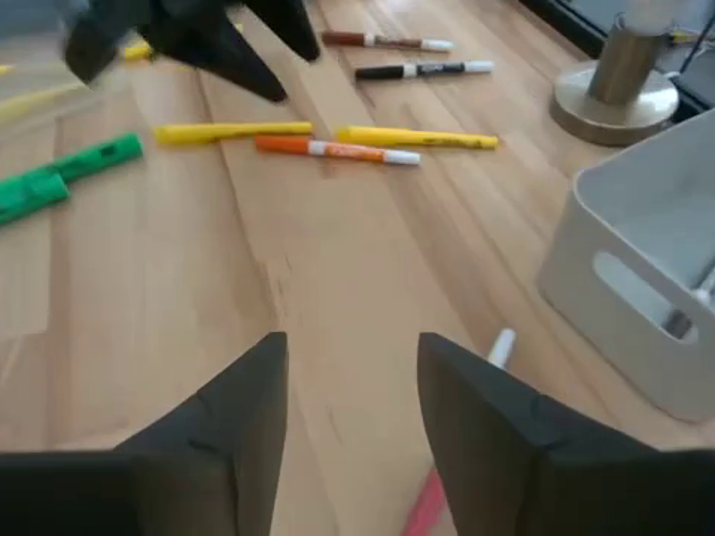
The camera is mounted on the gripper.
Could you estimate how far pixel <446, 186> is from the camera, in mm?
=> 385 mm
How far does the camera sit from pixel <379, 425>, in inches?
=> 10.4 in
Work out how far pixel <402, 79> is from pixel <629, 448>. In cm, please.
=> 45.9 cm
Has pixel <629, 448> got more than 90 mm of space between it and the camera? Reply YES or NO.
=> NO
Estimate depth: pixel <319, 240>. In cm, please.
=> 34.3 cm
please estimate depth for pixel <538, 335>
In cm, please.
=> 30.8 cm
